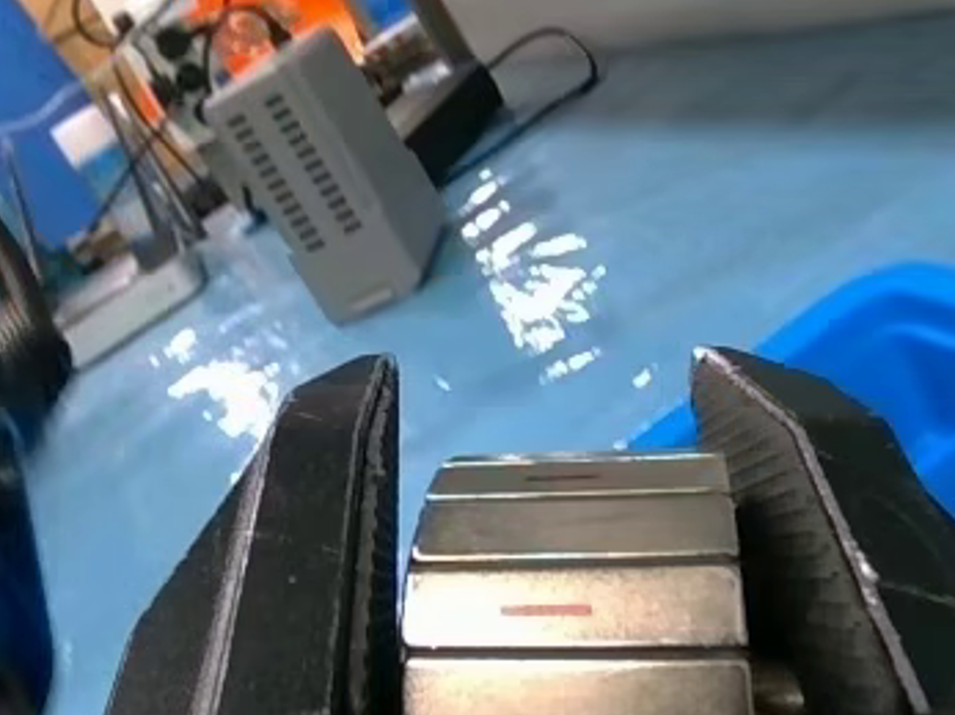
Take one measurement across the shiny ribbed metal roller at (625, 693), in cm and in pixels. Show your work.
Real size: about 2.2 cm
Edge pixels: (407, 699), (754, 691)
Size in pixels = sqrt((754 - 407)^2 + (699 - 691)^2) = 347 px
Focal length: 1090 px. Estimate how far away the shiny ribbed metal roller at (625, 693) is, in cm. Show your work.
Depth = focal length * real size / size in pixels = 1090 * 2.2 / 347 = 6.9 cm
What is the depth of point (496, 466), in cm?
8.4
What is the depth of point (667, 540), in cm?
7.6
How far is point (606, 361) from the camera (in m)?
0.50
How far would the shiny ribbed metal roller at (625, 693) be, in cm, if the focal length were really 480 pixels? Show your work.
Depth = focal length * real size / size in pixels = 480 * 2.2 / 347 = 3.0 cm
